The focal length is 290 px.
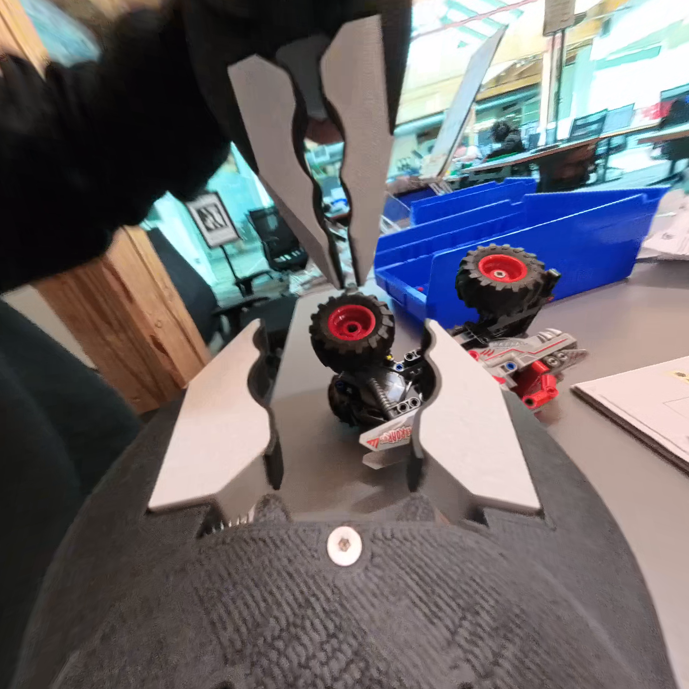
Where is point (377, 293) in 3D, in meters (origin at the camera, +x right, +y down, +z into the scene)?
(0.064, -0.100, 0.560)

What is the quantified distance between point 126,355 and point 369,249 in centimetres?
72.6

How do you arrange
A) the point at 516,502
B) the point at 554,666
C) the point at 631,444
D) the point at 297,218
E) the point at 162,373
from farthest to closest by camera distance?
1. the point at 162,373
2. the point at 631,444
3. the point at 297,218
4. the point at 516,502
5. the point at 554,666

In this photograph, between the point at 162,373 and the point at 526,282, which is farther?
the point at 162,373

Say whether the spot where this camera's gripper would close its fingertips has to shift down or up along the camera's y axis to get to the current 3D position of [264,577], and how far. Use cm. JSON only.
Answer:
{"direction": "down", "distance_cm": 5.1}

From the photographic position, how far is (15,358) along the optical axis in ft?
0.670

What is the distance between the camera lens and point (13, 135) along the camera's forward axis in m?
0.202

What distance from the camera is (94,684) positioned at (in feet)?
0.120

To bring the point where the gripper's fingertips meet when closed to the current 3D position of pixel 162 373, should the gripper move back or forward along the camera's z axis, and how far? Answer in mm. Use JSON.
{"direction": "forward", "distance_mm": 533}

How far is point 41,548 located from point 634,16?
7.438 metres

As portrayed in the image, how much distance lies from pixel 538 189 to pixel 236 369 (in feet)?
13.694

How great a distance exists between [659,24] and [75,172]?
23.380 feet

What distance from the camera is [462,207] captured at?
728mm

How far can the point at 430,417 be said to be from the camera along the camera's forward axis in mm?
79

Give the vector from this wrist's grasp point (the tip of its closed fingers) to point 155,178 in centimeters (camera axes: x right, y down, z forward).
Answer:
(-15.0, -11.8, 7.7)

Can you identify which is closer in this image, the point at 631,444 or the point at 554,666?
the point at 554,666

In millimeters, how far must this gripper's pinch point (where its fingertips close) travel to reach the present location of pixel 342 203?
3759

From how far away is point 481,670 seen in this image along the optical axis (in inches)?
1.48

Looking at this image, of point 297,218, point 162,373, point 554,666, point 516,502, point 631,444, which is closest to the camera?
point 554,666

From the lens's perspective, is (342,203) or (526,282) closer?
(526,282)

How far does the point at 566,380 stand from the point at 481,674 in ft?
0.880

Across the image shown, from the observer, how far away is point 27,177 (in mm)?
214

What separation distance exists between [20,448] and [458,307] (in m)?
0.383

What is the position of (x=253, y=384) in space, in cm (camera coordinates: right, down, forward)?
(-2.9, 1.3, 9.3)

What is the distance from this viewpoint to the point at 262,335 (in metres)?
0.122

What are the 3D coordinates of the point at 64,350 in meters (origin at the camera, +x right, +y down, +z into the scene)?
(-0.241, 0.005, 0.248)

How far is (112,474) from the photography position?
0.064m
